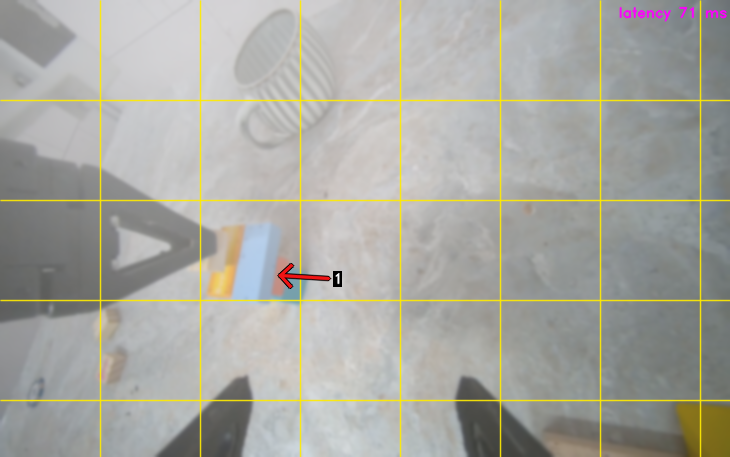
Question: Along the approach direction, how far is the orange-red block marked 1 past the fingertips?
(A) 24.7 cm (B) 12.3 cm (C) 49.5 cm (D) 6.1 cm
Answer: B

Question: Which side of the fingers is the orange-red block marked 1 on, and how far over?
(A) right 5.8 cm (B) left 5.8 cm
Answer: B

